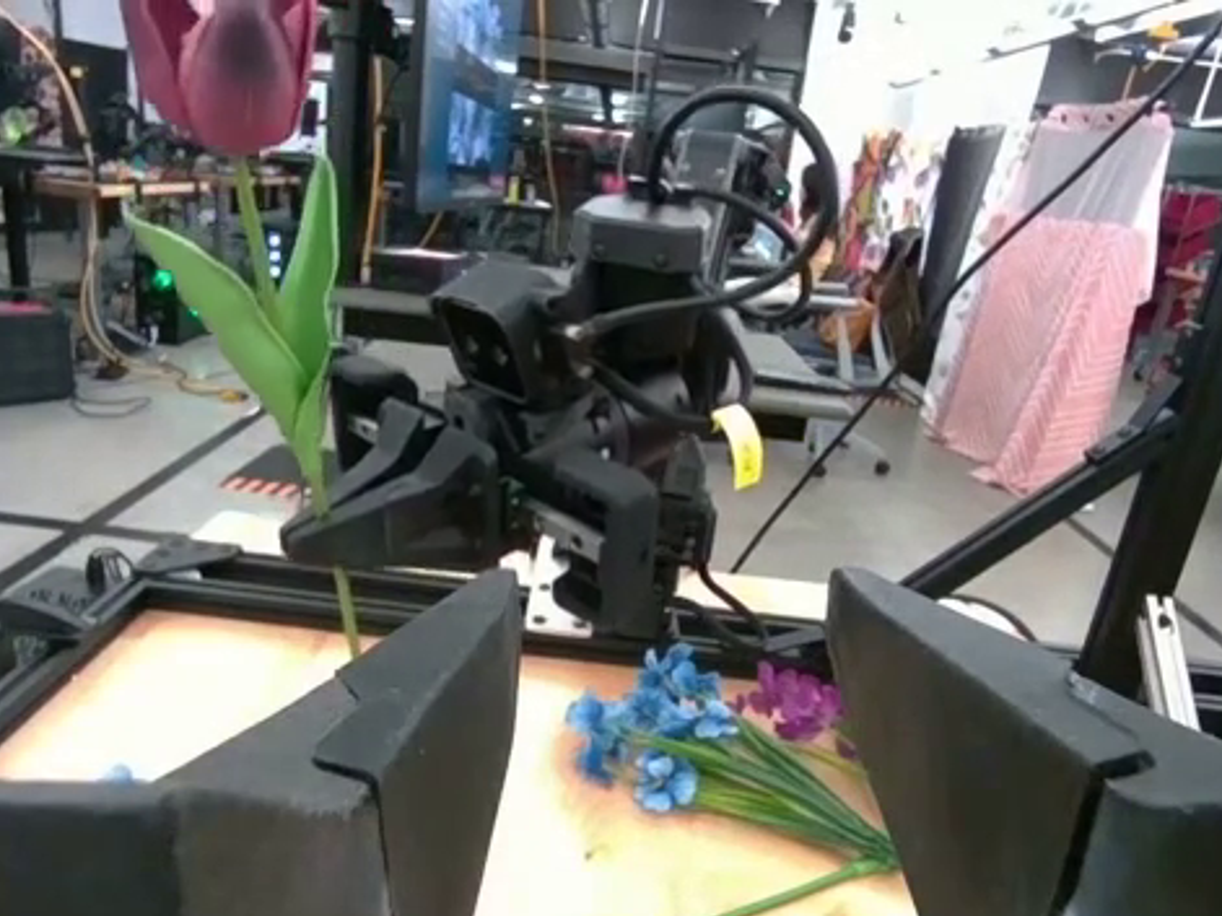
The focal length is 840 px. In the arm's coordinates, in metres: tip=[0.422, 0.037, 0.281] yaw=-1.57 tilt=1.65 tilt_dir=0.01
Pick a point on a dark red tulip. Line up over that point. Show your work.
Dark red tulip: at (232, 66)
Going straight down, the gripper lands: below the image
Error right in the image ≈ -0.125 m
Error up in the image ≈ 0.162 m
Image right, in the arm's axes = (cos(yaw), sin(yaw)) = (cos(-1.57), sin(-1.57)) = (0.001, -1.000)
Image up, in the arm's axes = (-sin(yaw), cos(yaw)) = (1.000, 0.001)
Move = error right × image right + error up × image up = -0.125 × (0.001, -1.000) + 0.162 × (1.000, 0.001) = (0.162, 0.125) m
Goal = tip + move = (0.422, 0.037) + (0.162, 0.125) = (0.584, 0.162) m
Length of the move = √(0.162² + 0.125²) = 0.205 m
Lined up to begin with (within 0.02 m)? 0.205 ≥ 0.02, so no
